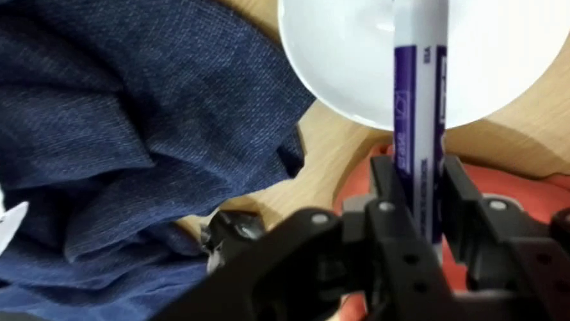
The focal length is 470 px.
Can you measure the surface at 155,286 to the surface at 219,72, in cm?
It comes to 25.8 cm.
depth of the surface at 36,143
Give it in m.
Estimated at 0.338 m.
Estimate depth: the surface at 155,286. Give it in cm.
It's about 48.9 cm away.
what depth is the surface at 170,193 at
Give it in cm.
37.8 cm or so.
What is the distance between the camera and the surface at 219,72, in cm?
It's 32.9 cm away.
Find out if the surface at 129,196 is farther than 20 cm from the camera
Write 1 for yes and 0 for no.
1
